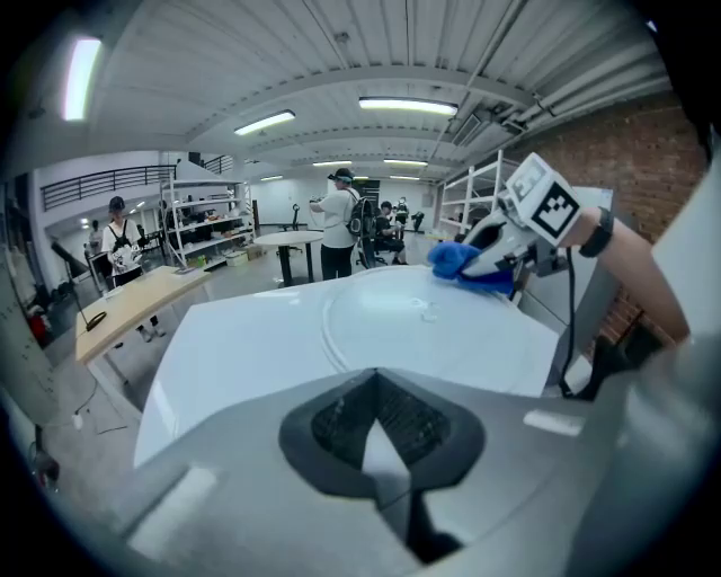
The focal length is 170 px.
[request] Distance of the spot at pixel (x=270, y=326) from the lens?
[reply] I'd estimate 17.1cm.
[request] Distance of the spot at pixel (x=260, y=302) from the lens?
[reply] I'd estimate 20.5cm.
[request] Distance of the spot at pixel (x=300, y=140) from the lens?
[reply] I'd estimate 303.4cm.
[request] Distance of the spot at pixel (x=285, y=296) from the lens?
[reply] I'd estimate 22.1cm.
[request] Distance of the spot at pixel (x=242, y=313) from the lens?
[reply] I'd estimate 18.3cm.
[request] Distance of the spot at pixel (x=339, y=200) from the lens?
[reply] I'd estimate 160.4cm.
